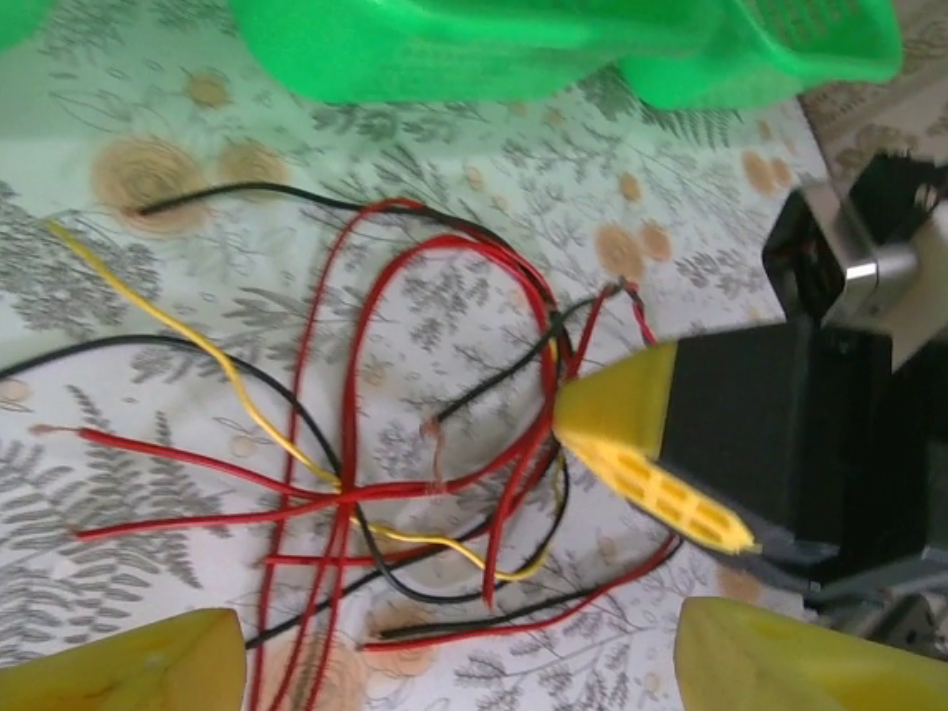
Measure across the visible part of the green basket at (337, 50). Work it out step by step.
True size ≈ 20.4 cm
Edge pixels: (252, 51), (698, 51)
Size in the image = 698 − 252 = 446 px
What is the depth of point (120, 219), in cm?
23.2
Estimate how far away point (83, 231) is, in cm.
22.4
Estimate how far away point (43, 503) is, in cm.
19.8
